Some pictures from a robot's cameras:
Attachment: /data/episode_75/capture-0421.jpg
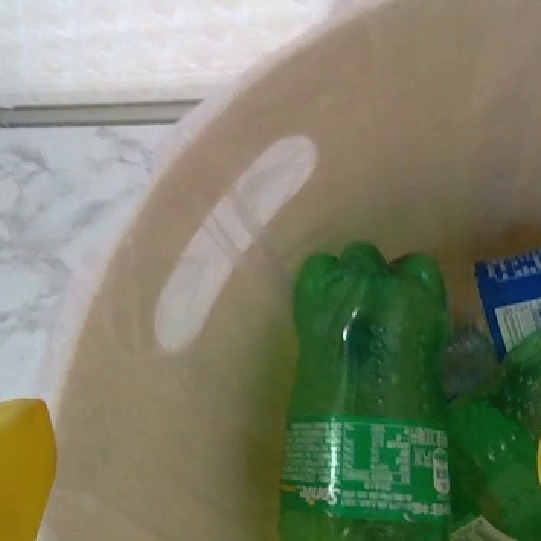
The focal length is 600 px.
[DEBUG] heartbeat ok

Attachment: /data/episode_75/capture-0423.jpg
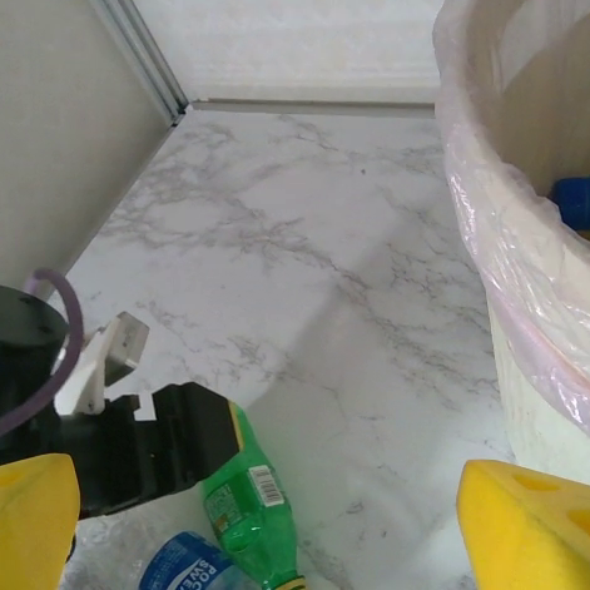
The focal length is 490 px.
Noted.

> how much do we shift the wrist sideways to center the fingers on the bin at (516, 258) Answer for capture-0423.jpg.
Best guess: 6.0cm to the right.
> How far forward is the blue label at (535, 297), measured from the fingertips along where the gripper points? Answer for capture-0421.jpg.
Roughly 14.4cm.
